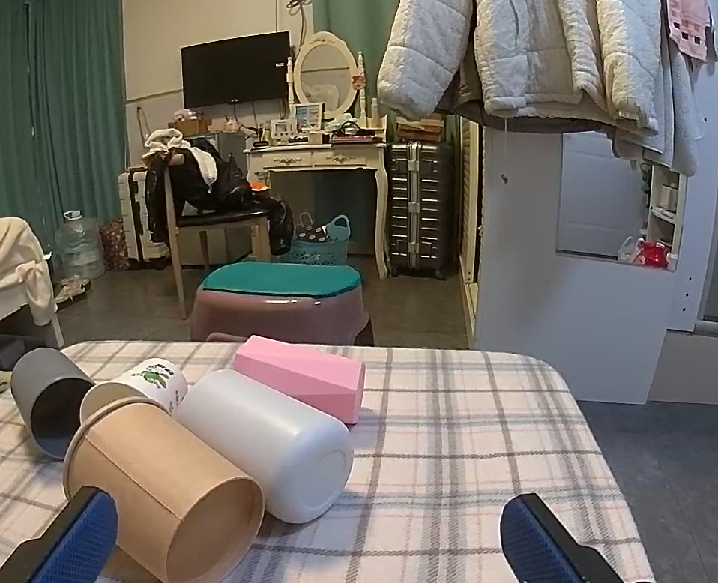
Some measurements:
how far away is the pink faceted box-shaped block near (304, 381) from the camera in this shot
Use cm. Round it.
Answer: 34
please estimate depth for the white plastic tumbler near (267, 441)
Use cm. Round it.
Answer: 24
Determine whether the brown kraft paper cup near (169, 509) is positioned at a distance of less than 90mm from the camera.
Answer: No.
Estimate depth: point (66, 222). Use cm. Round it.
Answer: 252
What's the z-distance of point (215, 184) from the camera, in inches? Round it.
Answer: 73
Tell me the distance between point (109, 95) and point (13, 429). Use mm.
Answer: 3324
